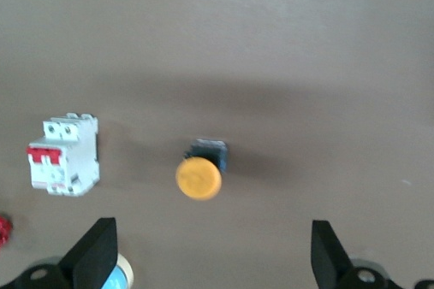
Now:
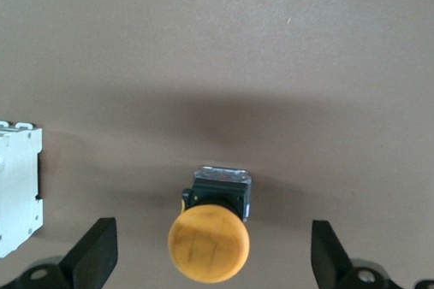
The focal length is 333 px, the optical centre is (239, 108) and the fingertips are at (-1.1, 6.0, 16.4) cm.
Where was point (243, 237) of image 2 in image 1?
[217, 174]
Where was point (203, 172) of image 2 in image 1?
[196, 142]
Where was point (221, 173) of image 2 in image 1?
[207, 143]
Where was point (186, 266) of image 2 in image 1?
[185, 189]
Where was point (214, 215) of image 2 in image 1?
[200, 162]
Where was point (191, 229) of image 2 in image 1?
[187, 169]
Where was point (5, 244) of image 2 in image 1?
[82, 186]
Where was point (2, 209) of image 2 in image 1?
[81, 165]
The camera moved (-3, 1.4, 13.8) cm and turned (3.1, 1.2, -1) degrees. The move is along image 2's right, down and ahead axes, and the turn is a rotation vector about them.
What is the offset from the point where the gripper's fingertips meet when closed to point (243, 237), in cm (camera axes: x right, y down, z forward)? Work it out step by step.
Same point in image 1: (217, 174)
Lens distortion: small
Corrected for the turn = (217, 174) rotated by (-3.1, -1.2, 1) degrees = (208, 193)
Parallax in y = 193 - 237 = -44 px
Pixels from centre = 193 - 108 = 85 px
Depth = (focal length · move down - pixels from centre · move ahead) / parallax = (333 · 1.4 - 85 · 13.8) / (-44) = (466.2 - 1173) / (-44) = -706.8 / (-44) = 16.1 cm
Right of the camera = (x - centre x) · depth / focal length = (243 - 239) · 16.1 / 333 = 0.2 cm
Down from the camera = (y - centre y) · depth / focal length = (237 - 108) · 16.1 / 333 = 6.2 cm
From the fingertips = (right, down, depth) - fingertips = (0.2, 6.2, 16.1) - (-1.1, 6.0, 16.4) = (1.3, 0.2, -0.3) cm
If I closed now, would that point be between the fingertips? yes
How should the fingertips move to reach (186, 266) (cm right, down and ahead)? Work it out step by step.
Same point in image 1: (185, 189)
Lens distortion: small
Corrected for the turn = (185, 189) rotated by (-3.1, -1.2, 1) degrees = (175, 208)
Parallax in y = 208 - 266 = -58 px
Pixels from centre = 208 - 108 = 100 px
Depth = (focal length · move down - pixels from centre · move ahead) / parallax = (333 · 1.4 - 100 · 13.8) / (-58) = (466.2 - 1380) / (-58) = -913.8 / (-58) = 15.8 cm
Right of the camera = (x - centre x) · depth / focal length = (186 - 239) · 15.8 / 333 = -2.5 cm
Down from the camera = (y - centre y) · depth / focal length = (266 - 108) · 15.8 / 333 = 7.5 cm
From the fingertips = (right, down, depth) - fingertips = (-2.5, 7.5, 15.8) - (-1.1, 6.0, 16.4) = (-1.4, 1.5, -0.6) cm
If I closed now, would that point be between the fingertips? maybe
